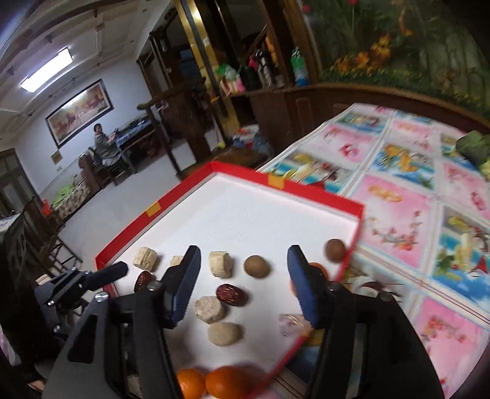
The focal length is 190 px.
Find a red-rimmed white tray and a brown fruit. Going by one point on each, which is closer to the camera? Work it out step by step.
Red-rimmed white tray: at (153, 209), depth ≈ 26.6 cm
Brown fruit: at (256, 266), depth ≈ 16.6 cm
Depths: 16.6 < 26.6
Answer: brown fruit
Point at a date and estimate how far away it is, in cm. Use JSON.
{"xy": [231, 295], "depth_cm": 15.1}
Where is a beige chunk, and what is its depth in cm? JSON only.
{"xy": [220, 264], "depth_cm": 16.8}
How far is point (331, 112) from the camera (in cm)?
116.2
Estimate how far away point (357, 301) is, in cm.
6.5
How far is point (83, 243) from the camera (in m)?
1.864
